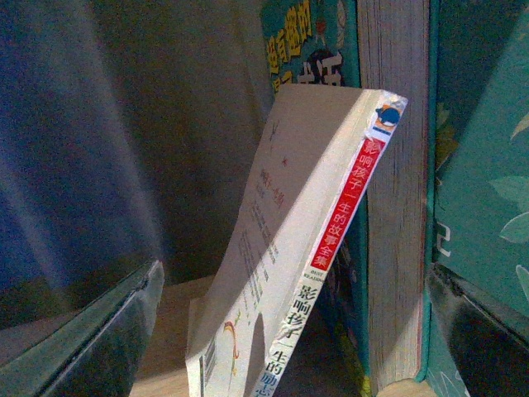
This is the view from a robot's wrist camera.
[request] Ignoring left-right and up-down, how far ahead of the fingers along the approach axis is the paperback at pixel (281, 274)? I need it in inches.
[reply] 0.8in
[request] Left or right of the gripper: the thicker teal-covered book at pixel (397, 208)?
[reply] Right
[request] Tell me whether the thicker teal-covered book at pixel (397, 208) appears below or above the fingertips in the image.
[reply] Above
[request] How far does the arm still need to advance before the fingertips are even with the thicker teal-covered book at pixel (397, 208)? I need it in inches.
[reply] 2.3in
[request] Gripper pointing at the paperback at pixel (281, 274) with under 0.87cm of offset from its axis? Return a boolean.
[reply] False
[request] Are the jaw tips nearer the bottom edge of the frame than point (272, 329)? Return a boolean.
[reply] False
